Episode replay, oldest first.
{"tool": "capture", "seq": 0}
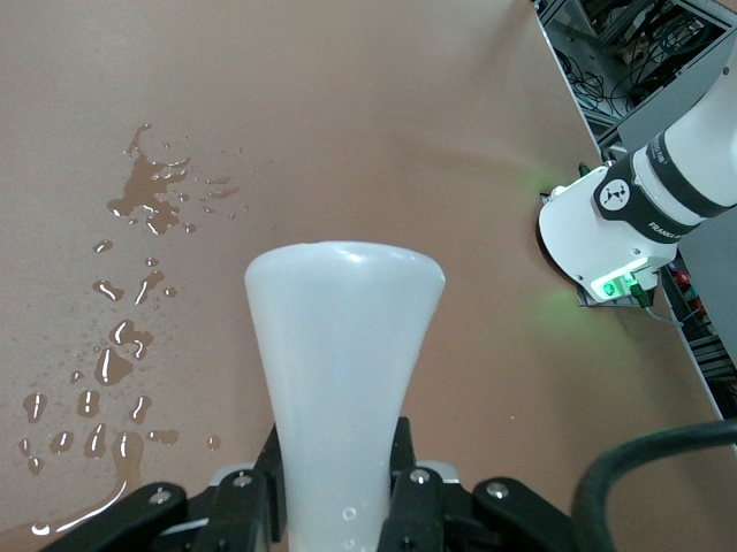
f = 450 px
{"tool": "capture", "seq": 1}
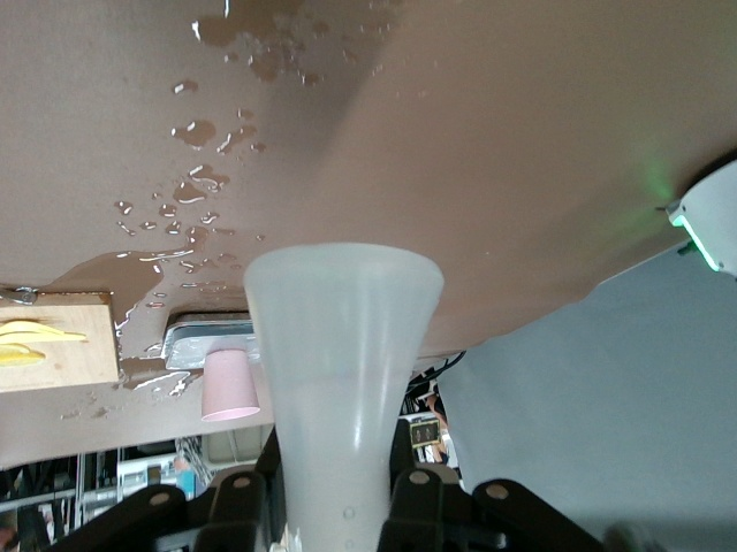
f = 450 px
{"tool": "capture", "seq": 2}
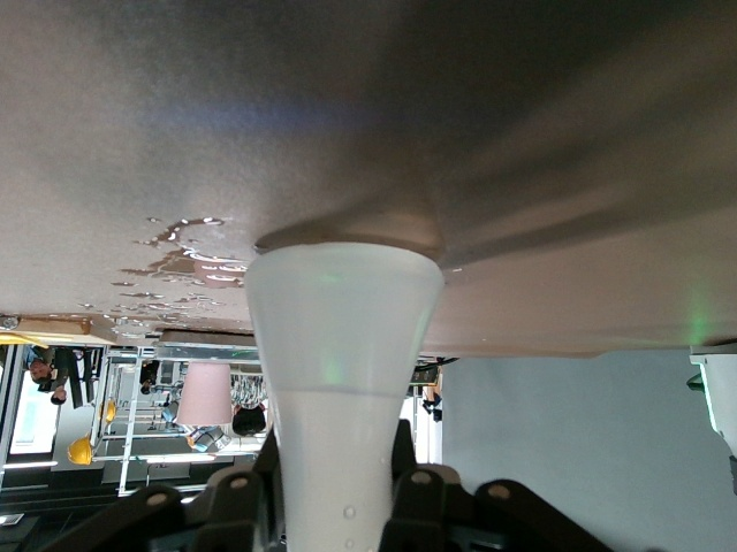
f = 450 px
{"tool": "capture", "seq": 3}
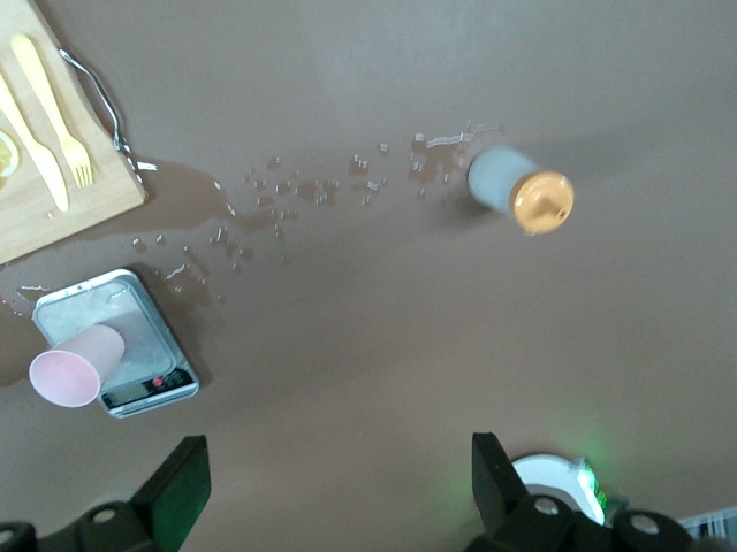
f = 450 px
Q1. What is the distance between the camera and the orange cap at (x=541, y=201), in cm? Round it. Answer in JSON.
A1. {"estimate_cm": 40}

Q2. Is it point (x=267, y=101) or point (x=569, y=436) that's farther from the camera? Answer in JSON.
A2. {"estimate": "point (x=569, y=436)"}

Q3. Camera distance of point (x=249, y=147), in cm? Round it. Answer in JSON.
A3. {"estimate_cm": 53}

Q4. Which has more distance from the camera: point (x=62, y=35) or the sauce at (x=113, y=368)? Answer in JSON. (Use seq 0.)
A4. {"estimate": "point (x=62, y=35)"}

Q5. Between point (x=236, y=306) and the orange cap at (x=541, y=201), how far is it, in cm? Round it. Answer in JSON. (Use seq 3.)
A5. {"estimate_cm": 41}

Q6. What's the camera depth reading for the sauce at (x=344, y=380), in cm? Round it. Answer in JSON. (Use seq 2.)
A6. {"estimate_cm": 12}

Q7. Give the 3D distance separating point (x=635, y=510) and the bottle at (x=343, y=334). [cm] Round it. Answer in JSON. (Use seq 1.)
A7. {"estimate_cm": 171}

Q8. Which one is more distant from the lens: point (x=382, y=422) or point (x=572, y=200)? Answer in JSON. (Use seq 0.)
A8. {"estimate": "point (x=572, y=200)"}

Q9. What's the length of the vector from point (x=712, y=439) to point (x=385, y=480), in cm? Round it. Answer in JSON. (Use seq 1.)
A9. {"estimate_cm": 148}

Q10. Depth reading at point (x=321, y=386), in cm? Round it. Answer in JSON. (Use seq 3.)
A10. {"estimate_cm": 66}

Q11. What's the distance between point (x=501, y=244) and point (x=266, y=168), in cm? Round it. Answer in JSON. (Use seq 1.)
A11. {"estimate_cm": 34}

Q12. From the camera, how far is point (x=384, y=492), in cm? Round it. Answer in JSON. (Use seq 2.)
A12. {"estimate_cm": 13}

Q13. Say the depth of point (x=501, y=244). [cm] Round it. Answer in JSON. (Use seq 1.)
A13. {"estimate_cm": 57}

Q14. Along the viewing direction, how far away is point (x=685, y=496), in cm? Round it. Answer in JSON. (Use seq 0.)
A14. {"estimate_cm": 53}

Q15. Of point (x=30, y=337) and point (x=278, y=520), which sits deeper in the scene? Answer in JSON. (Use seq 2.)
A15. {"estimate": "point (x=30, y=337)"}

